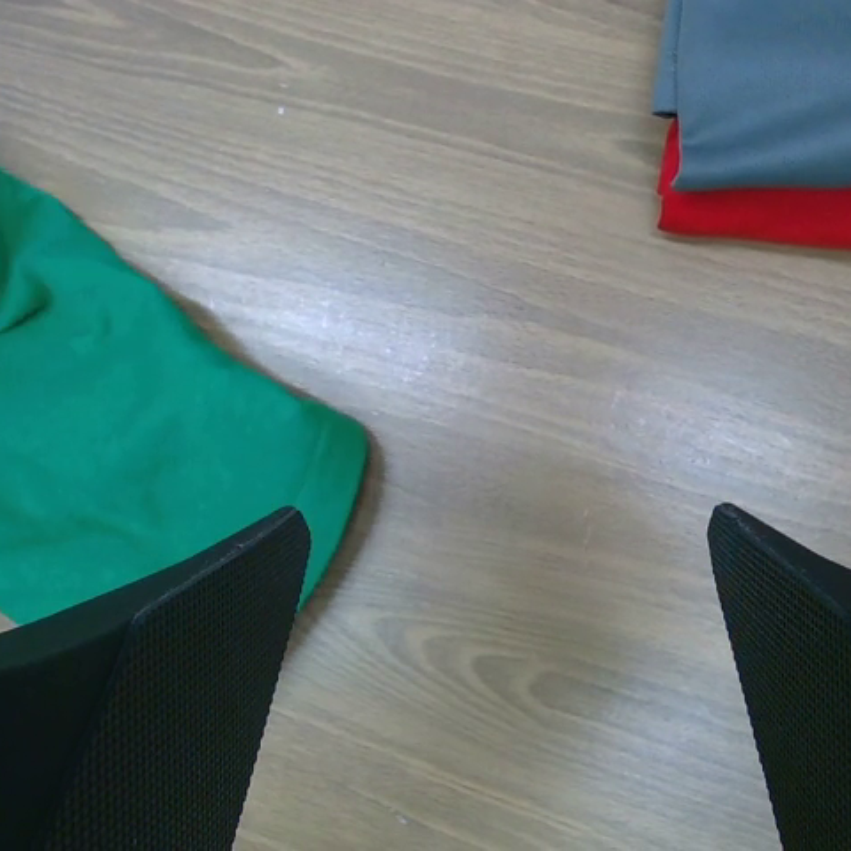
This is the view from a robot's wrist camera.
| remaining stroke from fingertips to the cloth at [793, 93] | 14.0 centimeters |
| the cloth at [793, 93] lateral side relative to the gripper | right |
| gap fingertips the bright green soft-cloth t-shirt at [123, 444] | 20.4 centimeters |
